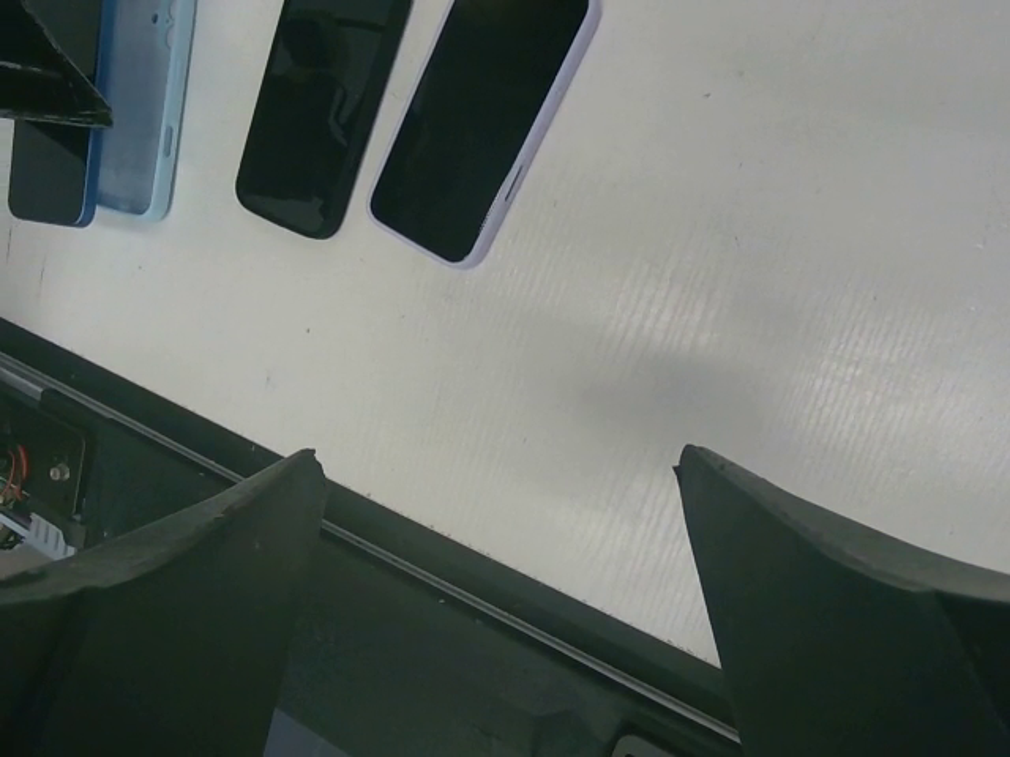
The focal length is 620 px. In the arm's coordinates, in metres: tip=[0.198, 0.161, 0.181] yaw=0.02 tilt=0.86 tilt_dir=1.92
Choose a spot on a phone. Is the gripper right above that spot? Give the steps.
Phone: at (335, 48)
Where the gripper would land: (625, 395)
Error right in the picture ≈ -0.159 m
Error up in the picture ≈ 0.190 m
Picture right, in the arm's axes = (cos(yaw), sin(yaw)) = (cos(0.02), sin(0.02)) = (1.000, 0.020)
Picture up, in the arm's axes = (-sin(yaw), cos(yaw)) = (-0.020, 1.000)
Move = error right × picture right + error up × picture up = -0.159 × (1.000, 0.020) + 0.190 × (-0.020, 1.000) = (-0.163, 0.187) m
Target = tip + move = (0.198, 0.161) + (-0.163, 0.187) = (0.035, 0.348) m
Length of the move = √((-0.163)² + 0.187²) = 0.248 m
Lined up (within 0.02 m)? 0.248 ≥ 0.02, so no
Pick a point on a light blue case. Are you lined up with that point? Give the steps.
Light blue case: at (152, 30)
Where the gripper would land: (625, 395)
Error right in the picture ≈ -0.304 m
Error up in the picture ≈ 0.227 m
Picture right, in the arm's axes = (cos(yaw), sin(yaw)) = (cos(0.02), sin(0.02)) = (1.000, 0.020)
Picture up, in the arm's axes = (-sin(yaw), cos(yaw)) = (-0.020, 1.000)
Move = error right × picture right + error up × picture up = -0.304 × (1.000, 0.020) + 0.227 × (-0.020, 1.000) = (-0.309, 0.221) m
Target = tip + move = (0.198, 0.161) + (-0.309, 0.221) = (-0.111, 0.382) m
Length of the move = √((-0.309)² + 0.221²) = 0.380 m
Lined up (within 0.02 m)? 0.380 ≥ 0.02, so no
